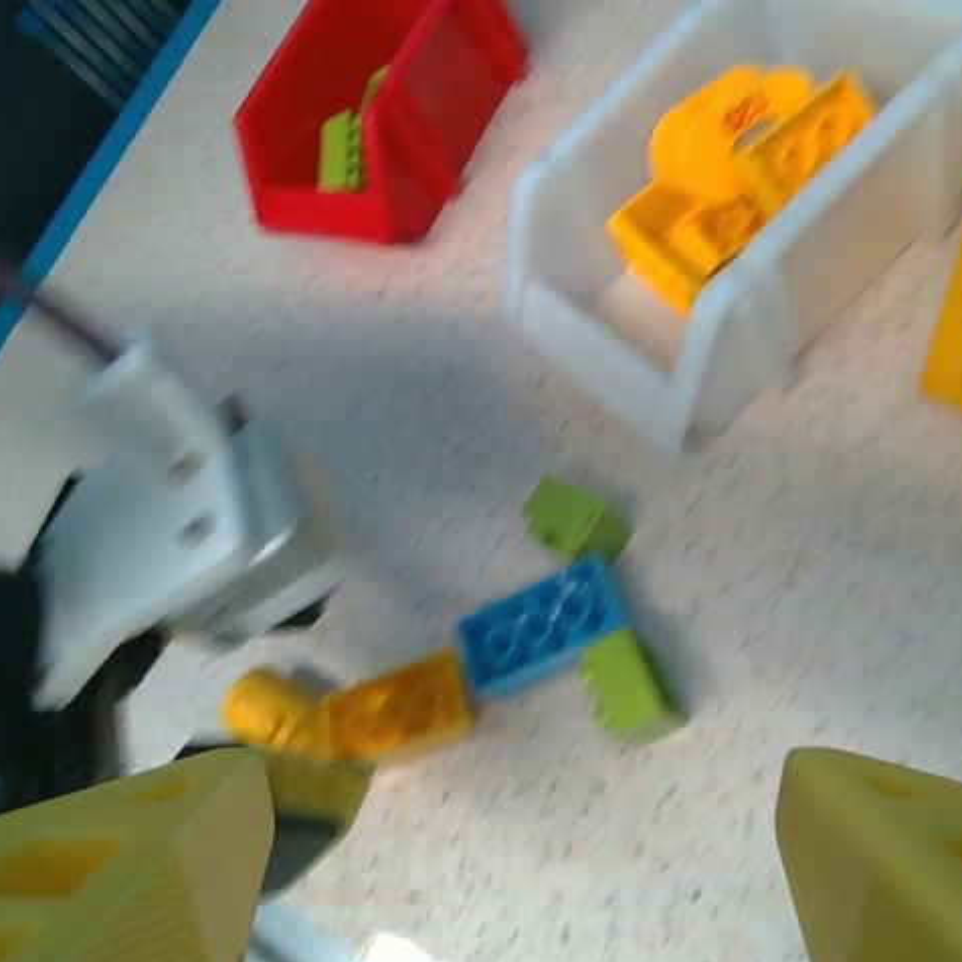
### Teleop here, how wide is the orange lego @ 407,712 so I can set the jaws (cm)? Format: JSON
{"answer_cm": 3.3}

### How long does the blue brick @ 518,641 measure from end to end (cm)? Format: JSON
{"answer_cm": 6.6}

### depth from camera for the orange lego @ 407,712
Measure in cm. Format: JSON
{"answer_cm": 31.4}

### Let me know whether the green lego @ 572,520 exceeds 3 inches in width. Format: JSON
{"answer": false}

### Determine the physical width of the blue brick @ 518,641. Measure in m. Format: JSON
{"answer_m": 0.035}

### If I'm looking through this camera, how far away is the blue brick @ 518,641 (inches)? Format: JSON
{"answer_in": 12.0}

